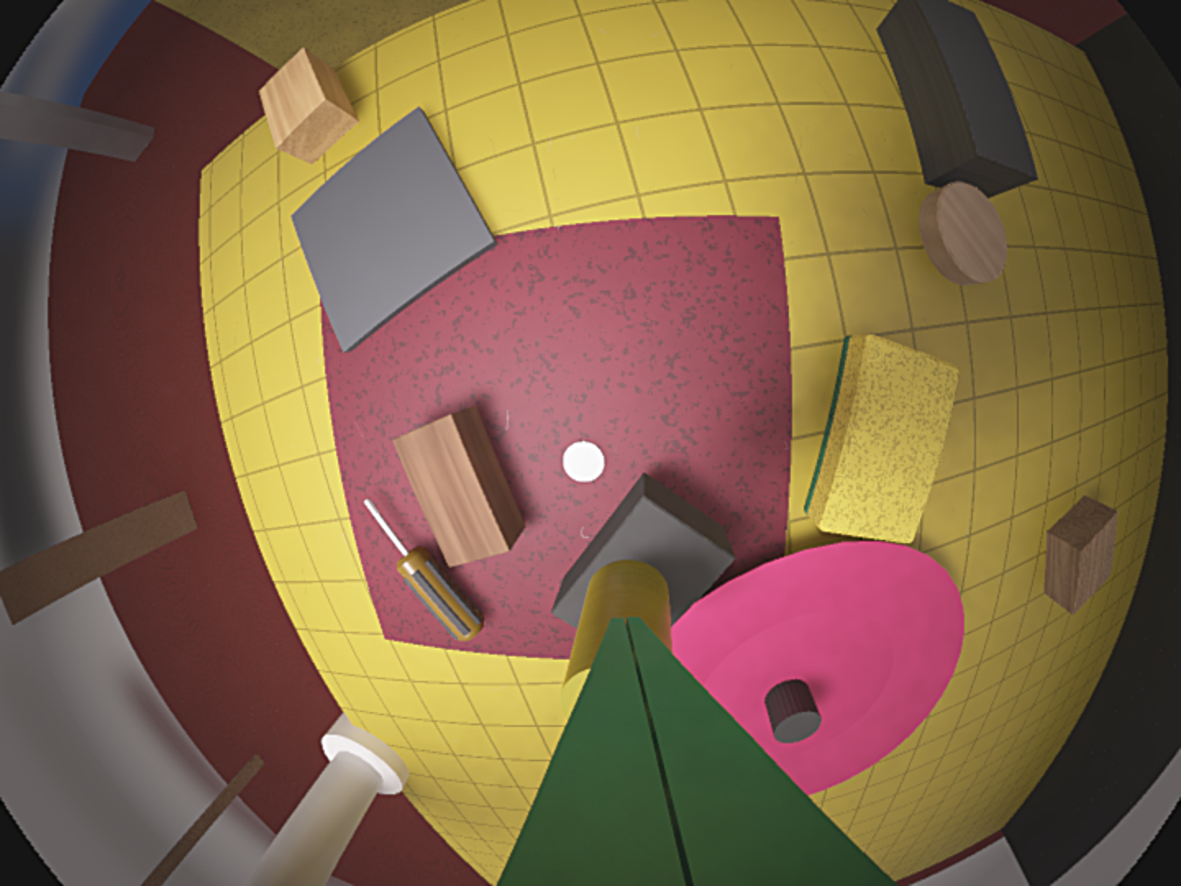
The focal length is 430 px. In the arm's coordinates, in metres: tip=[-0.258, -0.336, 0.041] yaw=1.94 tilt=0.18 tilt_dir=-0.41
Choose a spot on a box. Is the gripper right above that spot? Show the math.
Box: at (655, 543)
Spot straight below the gripper: (632, 529)
Error right in the picture ≈ 0.010 m
Error up in the picture ≈ -0.006 m
Picture right, in the arm's axes = (cos(yaw), sin(yaw)) = (cos(1.94), sin(1.94)) = (-0.361, 0.933)
Picture up, in the arm's axes = (-sin(yaw), cos(yaw)) = (-0.933, -0.361)
Move = error right * picture right + error up * picture up = 0.010 * (-0.361, 0.933) + (-0.006) * (-0.933, -0.361) = (0.002, 0.011) m
Goal = tip + move = (-0.258, -0.336) + (0.002, 0.011) = (-0.256, -0.325) m
Distance to move = sqrt(0.002^2 + 0.011^2) = 0.011 m
Lined up (within 0.02 m)? 0.011 < 0.02, so yes
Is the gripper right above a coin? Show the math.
Coin: at (584, 461)
Spot straight below the gripper: (632, 529)
Error right in the picture ≈ -0.025 m
Error up in the picture ≈ 0.019 m
Picture right, in the arm's axes = (cos(yaw), sin(yaw)) = (cos(1.94), sin(1.94)) = (-0.361, 0.933)
Picture up, in the arm's axes = (-sin(yaw), cos(yaw)) = (-0.933, -0.361)
Move = error right * picture right + error up * picture up = -0.025 * (-0.361, 0.933) + 0.019 * (-0.933, -0.361) = (-0.009, -0.030) m
Goal = tip + move = (-0.258, -0.336) + (-0.009, -0.030) = (-0.267, -0.366) m
Distance to move = sqrt((-0.009)^2 + (-0.030)^2) = 0.031 m
Lined up (within 0.02 m)? 0.031 >= 0.02, so no
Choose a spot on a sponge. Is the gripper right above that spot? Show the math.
Sponge: at (881, 440)
Spot straight below the gripper: (632, 529)
Error right in the picture ≈ 0.117 m
Error up in the picture ≈ 0.038 m
Picture right, in the arm's axes = (cos(yaw), sin(yaw)) = (cos(1.94), sin(1.94)) = (-0.361, 0.933)
Picture up, in the arm's axes = (-sin(yaw), cos(yaw)) = (-0.933, -0.361)
Move = error right * picture right + error up * picture up = 0.117 * (-0.361, 0.933) + 0.038 * (-0.933, -0.361) = (-0.078, 0.095) m
Goal = tip + move = (-0.258, -0.336) + (-0.078, 0.095) = (-0.336, -0.241) m
Distance to move = sqrt((-0.078)^2 + 0.095^2) = 0.123 m
Lined up (within 0.02 m)? 0.123 >= 0.02, so no
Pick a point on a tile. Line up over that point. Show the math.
Tile: at (389, 228)
Spot straight below the gripper: (632, 529)
Error right in the picture ≈ -0.129 m
Error up in the picture ≈ 0.144 m
Picture right, in the arm's axes = (cos(yaw), sin(yaw)) = (cos(1.94), sin(1.94)) = (-0.361, 0.933)
Picture up, in the arm's axes = (-sin(yaw), cos(yaw)) = (-0.933, -0.361)
Move = error right * picture right + error up * picture up = -0.129 * (-0.361, 0.933) + 0.144 * (-0.933, -0.361) = (-0.088, -0.172) m
Goal = tip + move = (-0.258, -0.336) + (-0.088, -0.172) = (-0.346, -0.508) m
Distance to move = sqrt((-0.088)^2 + (-0.172)^2) = 0.193 m
Lined up already (within 0.02 m)? 0.193 >= 0.02, so no
